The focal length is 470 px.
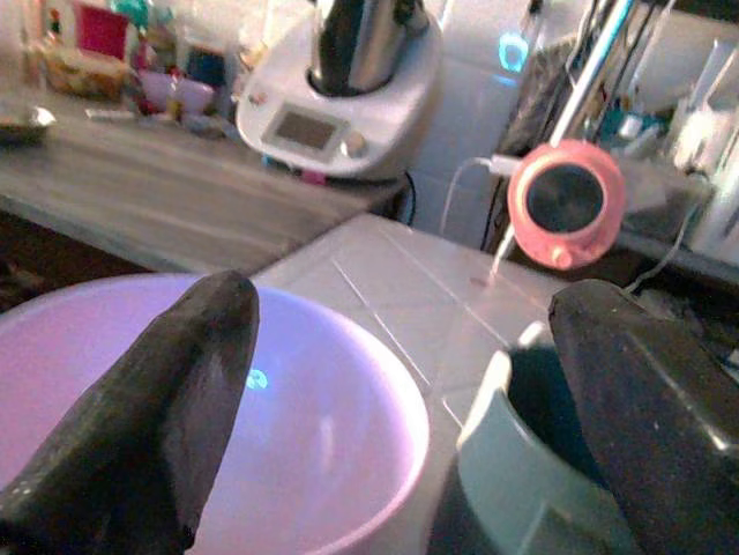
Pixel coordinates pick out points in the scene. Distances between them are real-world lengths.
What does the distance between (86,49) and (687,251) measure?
1190 millimetres

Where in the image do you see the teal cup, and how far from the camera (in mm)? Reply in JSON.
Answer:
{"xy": [508, 487], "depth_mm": 146}

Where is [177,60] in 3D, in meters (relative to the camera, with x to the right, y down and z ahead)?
(-0.446, -0.489, 1.068)

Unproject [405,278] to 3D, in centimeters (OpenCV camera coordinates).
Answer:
(3.7, 0.6, 49.4)

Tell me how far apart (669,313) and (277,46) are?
2.477 feet

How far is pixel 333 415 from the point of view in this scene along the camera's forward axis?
0.710ft

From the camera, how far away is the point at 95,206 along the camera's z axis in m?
0.468

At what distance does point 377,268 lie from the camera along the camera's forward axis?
19.67 inches

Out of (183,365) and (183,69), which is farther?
(183,69)

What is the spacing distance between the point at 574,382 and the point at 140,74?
107.4cm

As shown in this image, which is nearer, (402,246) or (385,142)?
(402,246)

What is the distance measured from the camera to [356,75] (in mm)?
760

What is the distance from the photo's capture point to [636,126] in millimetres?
849

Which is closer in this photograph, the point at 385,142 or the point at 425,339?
the point at 425,339

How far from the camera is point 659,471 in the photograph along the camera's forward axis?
66 millimetres

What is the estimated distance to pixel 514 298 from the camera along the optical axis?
522 mm

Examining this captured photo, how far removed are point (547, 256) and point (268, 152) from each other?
0.468 m

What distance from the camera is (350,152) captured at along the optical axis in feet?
2.409
